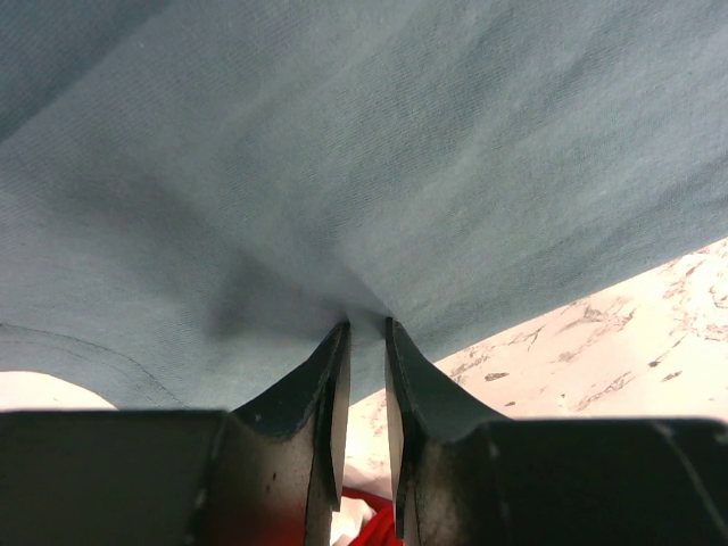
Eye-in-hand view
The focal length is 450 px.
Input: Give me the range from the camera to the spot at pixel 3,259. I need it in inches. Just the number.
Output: 4.2
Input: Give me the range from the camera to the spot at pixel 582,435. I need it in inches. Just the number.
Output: 1.3
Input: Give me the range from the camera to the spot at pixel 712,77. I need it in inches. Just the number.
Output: 4.1
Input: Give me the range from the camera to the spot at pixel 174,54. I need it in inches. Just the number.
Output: 3.2
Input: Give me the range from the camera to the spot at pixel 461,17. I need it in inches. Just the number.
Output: 3.3
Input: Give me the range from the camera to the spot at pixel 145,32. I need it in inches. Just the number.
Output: 3.1
